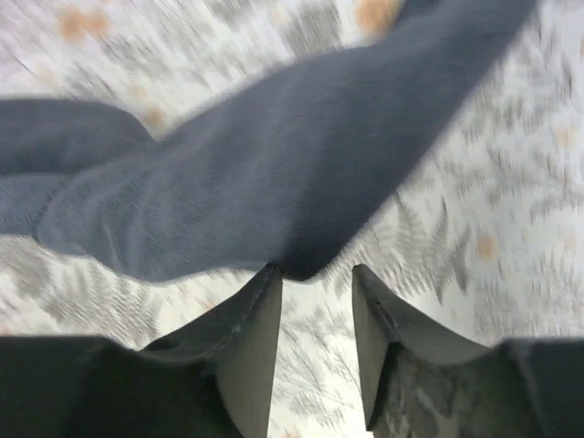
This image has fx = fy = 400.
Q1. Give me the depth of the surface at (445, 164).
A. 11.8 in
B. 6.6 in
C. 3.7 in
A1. A

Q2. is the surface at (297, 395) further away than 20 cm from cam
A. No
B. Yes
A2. B

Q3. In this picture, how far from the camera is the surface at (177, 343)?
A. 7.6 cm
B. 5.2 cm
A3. A

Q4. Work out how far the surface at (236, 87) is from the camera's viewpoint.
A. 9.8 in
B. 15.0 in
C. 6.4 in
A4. B

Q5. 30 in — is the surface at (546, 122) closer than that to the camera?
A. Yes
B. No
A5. A

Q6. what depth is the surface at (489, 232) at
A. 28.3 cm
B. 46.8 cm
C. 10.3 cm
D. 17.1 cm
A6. A

